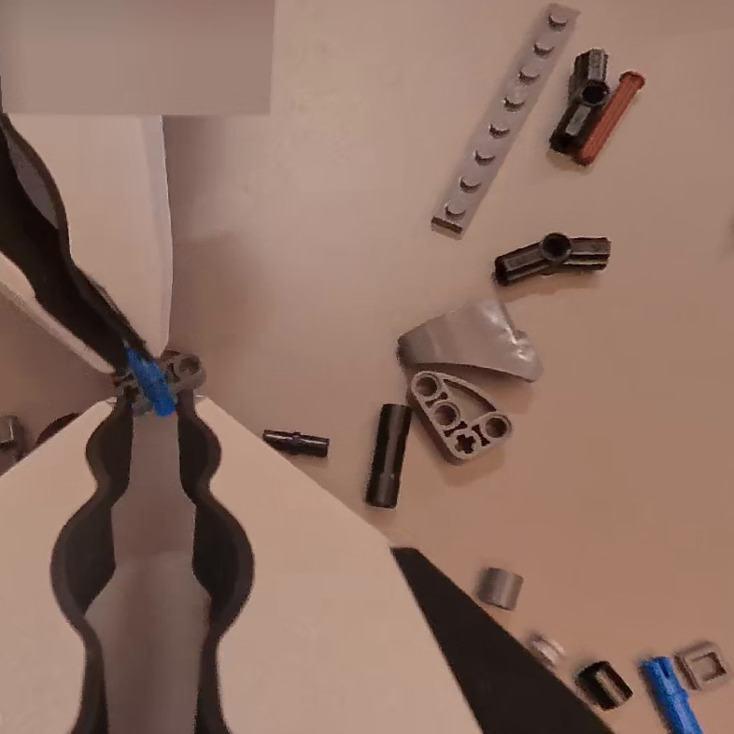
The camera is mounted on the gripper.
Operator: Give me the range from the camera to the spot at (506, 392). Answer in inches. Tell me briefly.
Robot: About 7.8 inches from the camera.
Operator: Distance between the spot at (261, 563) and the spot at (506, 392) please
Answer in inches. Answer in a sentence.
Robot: I get 4.6 inches.
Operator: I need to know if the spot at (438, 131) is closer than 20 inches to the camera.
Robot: yes
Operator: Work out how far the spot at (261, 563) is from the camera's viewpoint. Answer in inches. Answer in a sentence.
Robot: I'd estimate 3.5 inches.
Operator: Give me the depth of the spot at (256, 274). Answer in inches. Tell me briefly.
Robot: Roughly 8.0 inches from the viewpoint.
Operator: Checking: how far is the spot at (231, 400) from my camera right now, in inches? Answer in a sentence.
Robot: It's roughly 7.5 inches from the lens.
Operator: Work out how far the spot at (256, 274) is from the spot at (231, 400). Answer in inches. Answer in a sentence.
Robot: It's about 1.4 inches.
